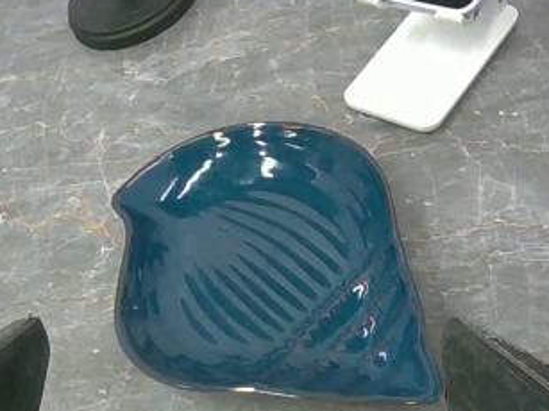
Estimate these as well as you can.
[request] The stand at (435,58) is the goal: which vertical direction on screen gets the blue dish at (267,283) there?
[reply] up
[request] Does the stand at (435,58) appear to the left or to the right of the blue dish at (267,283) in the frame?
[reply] right
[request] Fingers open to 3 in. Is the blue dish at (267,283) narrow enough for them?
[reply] nope
